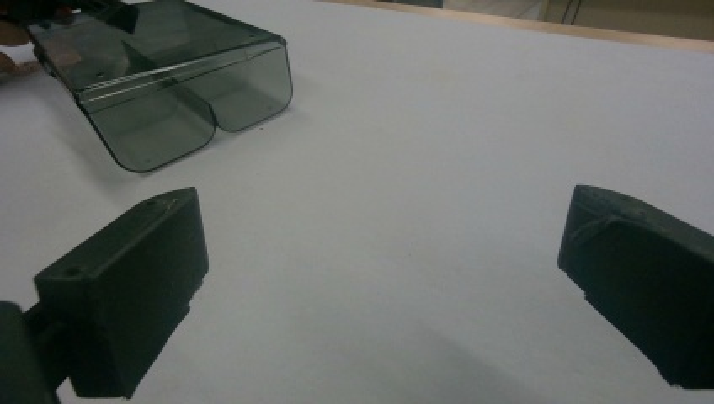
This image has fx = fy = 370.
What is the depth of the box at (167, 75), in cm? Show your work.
Real size ≈ 11.8 cm
Opposite edges: (76, 101), (286, 43)
Size in the image = sqrt((286 - 76)^2 + (101 - 43)^2) = 218 px
Distance = focal length * real size / size in the image = 370 * 11.8 / 218 = 20.0 cm
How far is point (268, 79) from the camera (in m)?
0.238
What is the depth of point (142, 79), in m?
0.192
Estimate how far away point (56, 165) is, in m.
0.228
